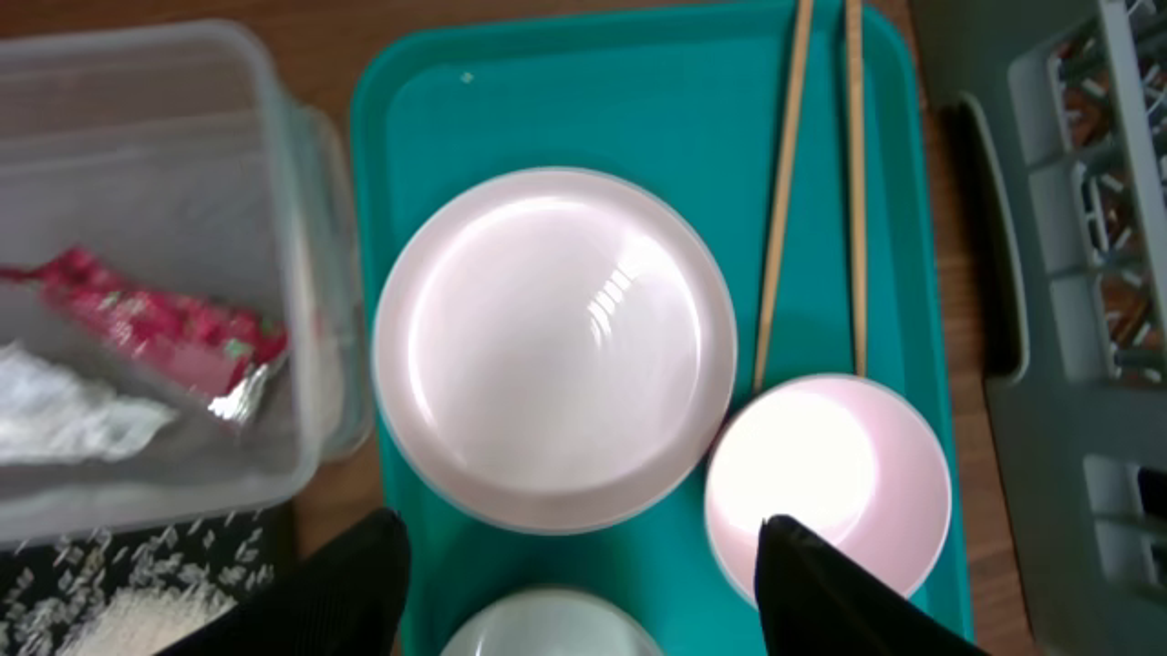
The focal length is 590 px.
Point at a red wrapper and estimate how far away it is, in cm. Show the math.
Position in the image: (208, 345)
Endpoints: (53, 260), (264, 379)
Apparent size = sqrt((264 - 53)**2 + (379 - 260)**2) = 242 px
True size ~ 11.9 cm
Depth = focal length * true size / apparent size = 590 * 11.9 / 242 = 29.0 cm
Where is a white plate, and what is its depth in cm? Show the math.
Position in the image: (557, 334)
Endpoints: (472, 513), (635, 187)
Apparent size = sqrt((635 - 472)**2 + (513 - 187)**2) = 364 px
True size ~ 18.9 cm
Depth = focal length * true size / apparent size = 590 * 18.9 / 364 = 30.6 cm
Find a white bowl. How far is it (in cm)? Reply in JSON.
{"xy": [828, 456], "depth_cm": 31.7}
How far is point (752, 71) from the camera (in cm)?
33.3
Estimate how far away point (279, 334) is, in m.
0.309
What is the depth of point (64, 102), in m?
0.255
